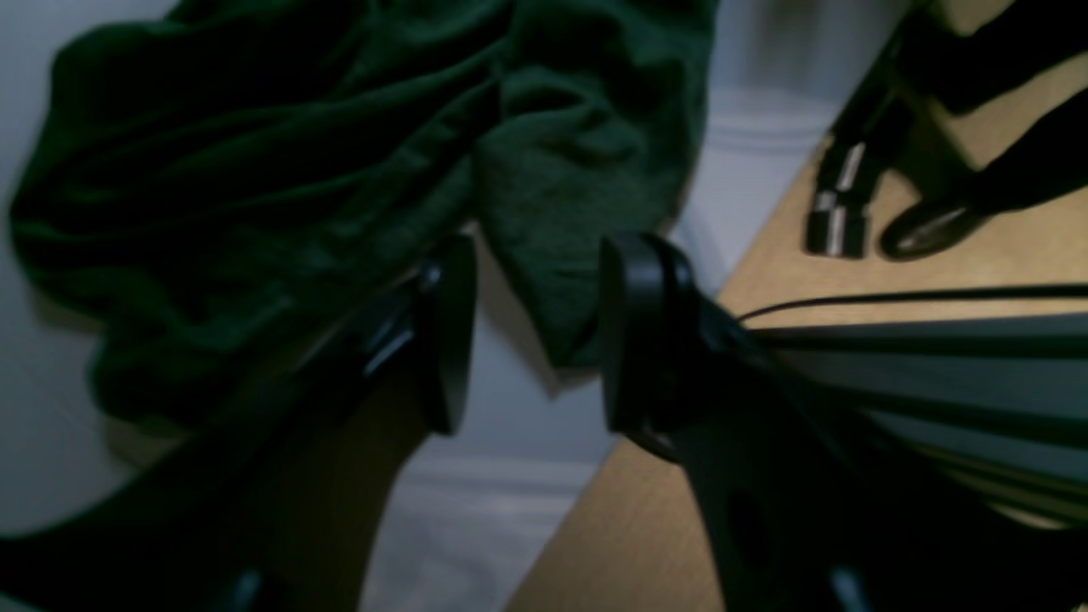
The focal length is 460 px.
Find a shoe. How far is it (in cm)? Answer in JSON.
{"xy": [935, 226], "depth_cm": 93.3}
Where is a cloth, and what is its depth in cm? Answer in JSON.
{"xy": [285, 134], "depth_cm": 21.5}
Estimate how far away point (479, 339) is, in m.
0.222
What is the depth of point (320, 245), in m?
0.216
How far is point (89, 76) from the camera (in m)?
0.214
